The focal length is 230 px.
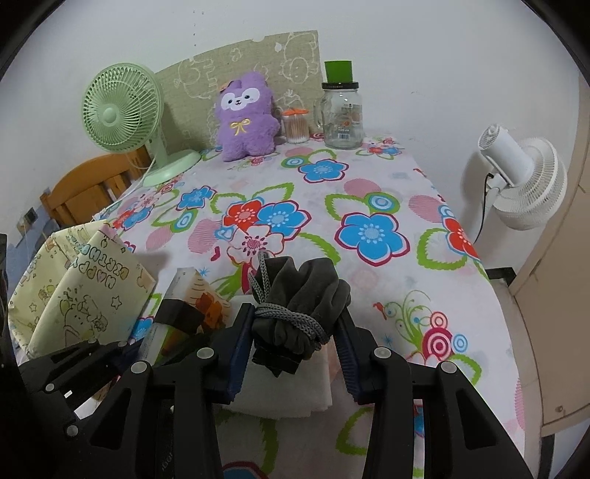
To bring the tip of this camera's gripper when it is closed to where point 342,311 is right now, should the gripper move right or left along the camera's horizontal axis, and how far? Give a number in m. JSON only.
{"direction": "right", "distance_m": 0.023}

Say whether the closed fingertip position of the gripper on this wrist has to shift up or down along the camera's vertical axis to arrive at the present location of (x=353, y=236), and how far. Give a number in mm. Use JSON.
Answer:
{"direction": "up", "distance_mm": 53}

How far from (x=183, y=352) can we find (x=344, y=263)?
161mm

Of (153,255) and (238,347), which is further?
(153,255)

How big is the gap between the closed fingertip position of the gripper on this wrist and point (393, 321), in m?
0.089

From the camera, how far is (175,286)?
0.134 metres

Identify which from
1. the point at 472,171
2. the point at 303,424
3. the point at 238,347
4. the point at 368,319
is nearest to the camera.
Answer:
the point at 238,347

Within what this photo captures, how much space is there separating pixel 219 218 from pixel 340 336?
25.1cm

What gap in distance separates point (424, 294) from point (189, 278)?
189 millimetres

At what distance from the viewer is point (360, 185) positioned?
31.2cm

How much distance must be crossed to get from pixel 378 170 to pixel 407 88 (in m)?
0.316

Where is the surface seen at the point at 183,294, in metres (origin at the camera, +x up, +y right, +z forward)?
(-0.026, -0.068, 0.127)

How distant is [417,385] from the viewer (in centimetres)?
6.1

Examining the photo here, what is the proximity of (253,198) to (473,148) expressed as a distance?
664mm

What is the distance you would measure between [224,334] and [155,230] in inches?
11.66

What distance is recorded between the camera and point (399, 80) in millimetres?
394

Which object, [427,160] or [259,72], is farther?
[427,160]

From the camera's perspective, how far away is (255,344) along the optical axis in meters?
0.106

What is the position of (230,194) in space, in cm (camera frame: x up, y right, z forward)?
(9.2, -10.0, 34.4)

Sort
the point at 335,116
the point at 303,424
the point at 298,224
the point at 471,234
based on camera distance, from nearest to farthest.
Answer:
the point at 303,424
the point at 298,224
the point at 335,116
the point at 471,234

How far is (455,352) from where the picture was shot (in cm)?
13.3

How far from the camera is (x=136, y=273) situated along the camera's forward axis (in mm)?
194

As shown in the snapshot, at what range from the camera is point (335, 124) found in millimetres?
389

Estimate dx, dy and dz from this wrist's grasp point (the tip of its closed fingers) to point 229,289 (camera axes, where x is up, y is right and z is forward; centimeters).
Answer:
(0.1, -6.3, 8.2)

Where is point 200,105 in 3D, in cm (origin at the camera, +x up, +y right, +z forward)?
(39.9, -25.3, 48.3)

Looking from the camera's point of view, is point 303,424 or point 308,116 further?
point 308,116

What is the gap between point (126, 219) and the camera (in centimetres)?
36.4
